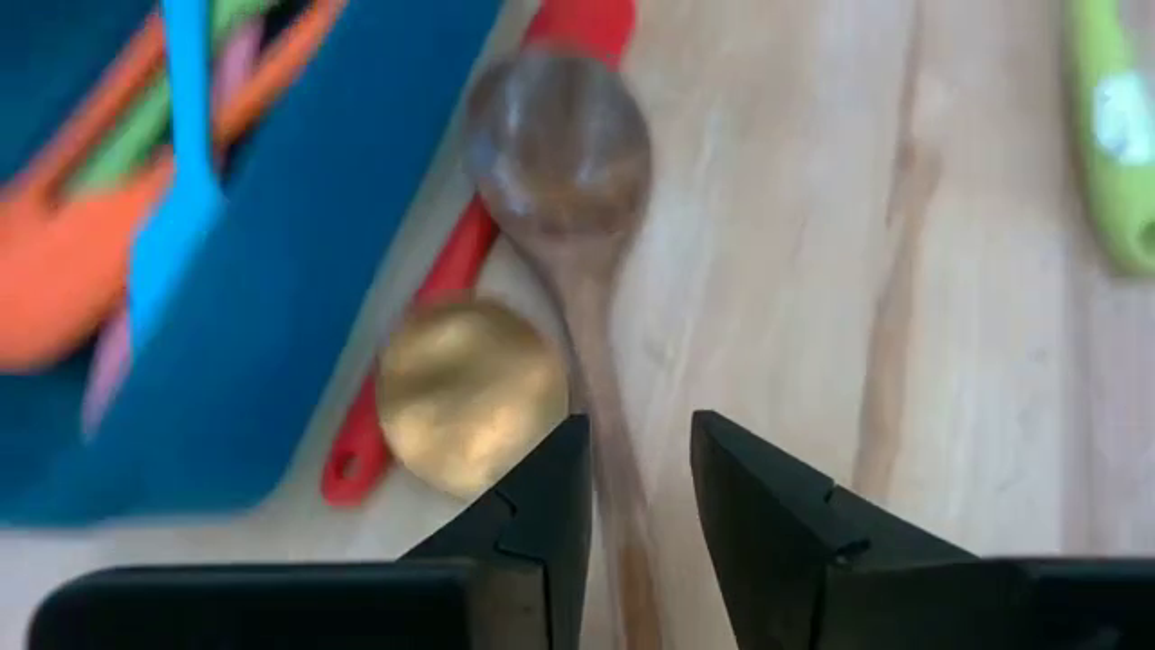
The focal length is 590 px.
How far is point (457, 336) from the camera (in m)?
0.146
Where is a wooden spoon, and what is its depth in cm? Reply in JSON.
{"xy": [562, 163], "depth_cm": 16.8}
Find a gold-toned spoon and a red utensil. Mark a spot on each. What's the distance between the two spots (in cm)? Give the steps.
Gold-toned spoon: at (471, 390), depth ≈ 14.8 cm
Red utensil: at (352, 473), depth ≈ 15.3 cm
Offset across the image ≈ 3.9 cm
Depth offset = 15.3 − 14.8 = 0.5 cm
Straight-line distance = √(offset across the image² + depth offset²) = √(3.9² + 0.5²) = 3.9 cm
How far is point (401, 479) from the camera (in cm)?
15.8
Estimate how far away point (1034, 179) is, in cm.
17.4
